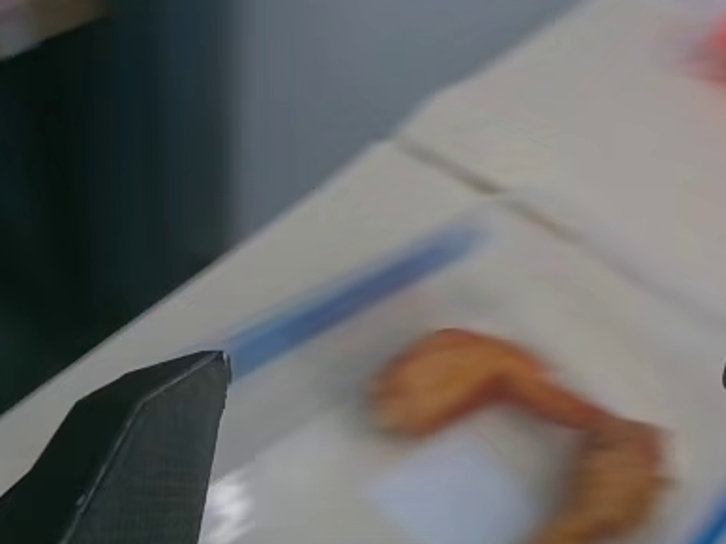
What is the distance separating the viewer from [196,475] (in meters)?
0.087

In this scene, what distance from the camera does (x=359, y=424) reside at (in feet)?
0.858

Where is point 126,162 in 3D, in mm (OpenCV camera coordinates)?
(-264, -123, 870)

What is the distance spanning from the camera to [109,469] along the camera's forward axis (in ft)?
0.221

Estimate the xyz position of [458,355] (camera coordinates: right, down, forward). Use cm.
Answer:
(3.6, 3.1, 27.4)

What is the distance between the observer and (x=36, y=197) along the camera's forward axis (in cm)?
89.7

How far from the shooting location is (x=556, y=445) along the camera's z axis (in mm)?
263

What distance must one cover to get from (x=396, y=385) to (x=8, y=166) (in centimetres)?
75.5

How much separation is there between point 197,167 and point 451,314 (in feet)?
2.208

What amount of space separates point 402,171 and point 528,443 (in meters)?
0.167

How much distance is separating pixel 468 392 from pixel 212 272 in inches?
4.44

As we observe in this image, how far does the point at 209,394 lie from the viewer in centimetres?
9.4

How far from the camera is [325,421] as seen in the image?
10.30 inches

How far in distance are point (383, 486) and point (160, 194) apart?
69.5cm

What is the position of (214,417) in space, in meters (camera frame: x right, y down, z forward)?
(-0.019, 0.019, 0.096)

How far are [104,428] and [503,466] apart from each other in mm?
204

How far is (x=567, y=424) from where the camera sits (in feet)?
0.878

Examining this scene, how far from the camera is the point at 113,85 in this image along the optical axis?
830mm
